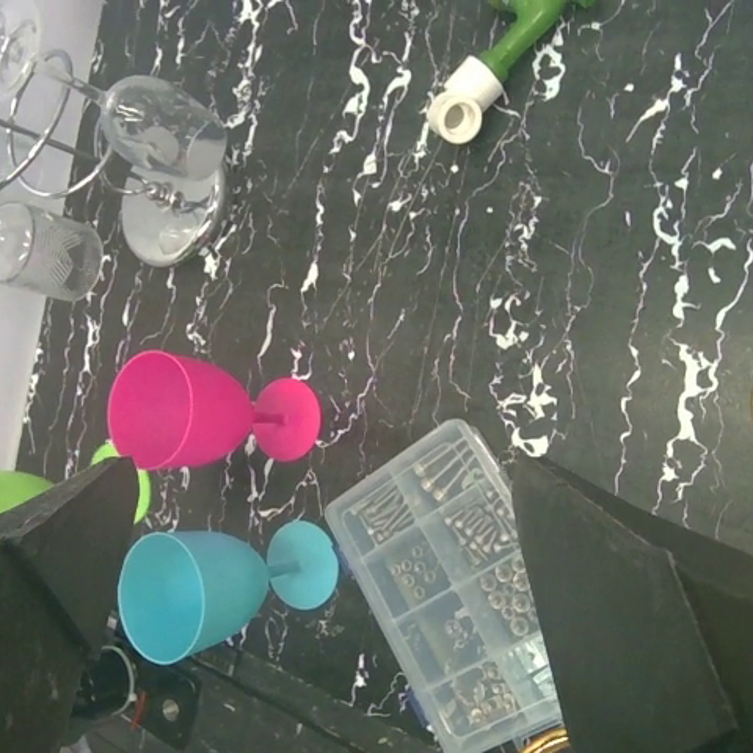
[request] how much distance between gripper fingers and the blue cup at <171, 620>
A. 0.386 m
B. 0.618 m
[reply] A
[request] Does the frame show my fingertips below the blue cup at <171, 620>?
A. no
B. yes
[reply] A
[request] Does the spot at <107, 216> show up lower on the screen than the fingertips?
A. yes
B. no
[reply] B
